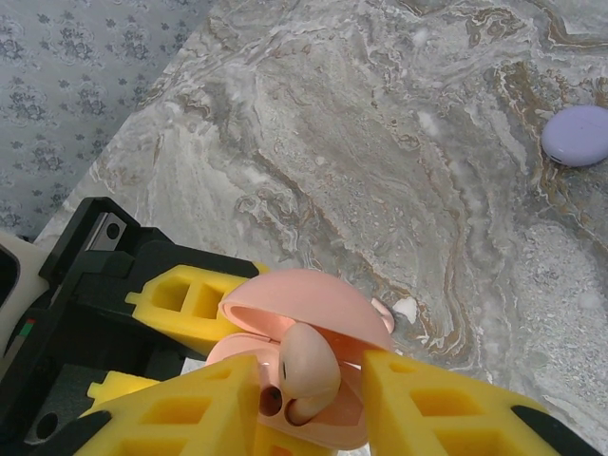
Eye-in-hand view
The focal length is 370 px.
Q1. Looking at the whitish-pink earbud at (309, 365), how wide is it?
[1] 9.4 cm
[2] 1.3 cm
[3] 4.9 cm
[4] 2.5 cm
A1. [2]

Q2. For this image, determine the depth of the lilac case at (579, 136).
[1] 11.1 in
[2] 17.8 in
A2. [1]

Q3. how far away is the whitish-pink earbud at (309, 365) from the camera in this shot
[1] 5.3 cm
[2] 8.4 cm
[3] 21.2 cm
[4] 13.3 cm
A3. [2]

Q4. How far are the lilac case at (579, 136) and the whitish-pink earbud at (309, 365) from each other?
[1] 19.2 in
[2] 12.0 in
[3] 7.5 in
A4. [2]

